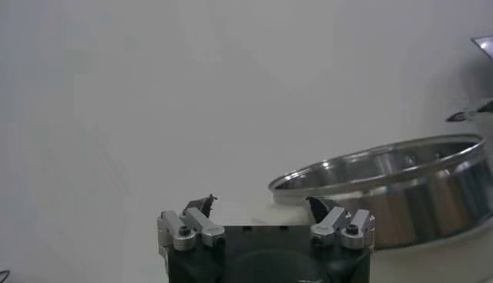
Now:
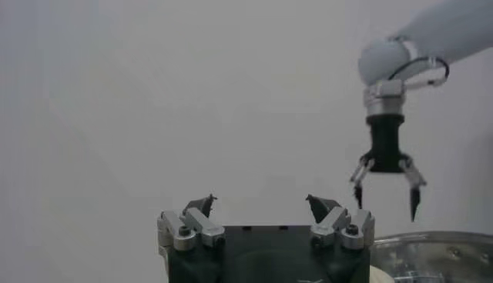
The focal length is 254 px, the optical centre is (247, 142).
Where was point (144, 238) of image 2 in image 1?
[120, 173]
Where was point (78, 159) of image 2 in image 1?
[38, 93]
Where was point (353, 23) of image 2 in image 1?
out of view
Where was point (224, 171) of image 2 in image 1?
[199, 105]
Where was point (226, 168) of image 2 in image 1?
[201, 101]
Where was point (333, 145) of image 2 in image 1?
[308, 79]
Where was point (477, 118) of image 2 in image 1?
[443, 55]
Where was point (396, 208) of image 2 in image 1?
[364, 139]
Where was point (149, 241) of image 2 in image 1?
[125, 175]
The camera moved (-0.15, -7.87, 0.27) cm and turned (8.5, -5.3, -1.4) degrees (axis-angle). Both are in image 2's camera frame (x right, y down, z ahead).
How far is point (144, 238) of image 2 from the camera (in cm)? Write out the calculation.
In image 1: (120, 173)
Lens distortion: small
With the camera's turn undone = (120, 173) rotated by (-8.5, 5.3, 1.4) degrees = (144, 207)
Shift in y = 207 - 238 = -31 px
Pixels from centre = 207 - 142 = 65 px
Depth = (focal length · move down - pixels from centre · move ahead) / shift = (254 · (-7.87) - 65 · 0.27) / (-31) = (-1998.98 - 17.55) / (-31) = -2016.53 / (-31) = 65.0 cm
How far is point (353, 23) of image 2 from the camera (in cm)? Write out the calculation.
In image 1: out of view, so can't triangulate
Estimated depth ≈ 76.3 cm
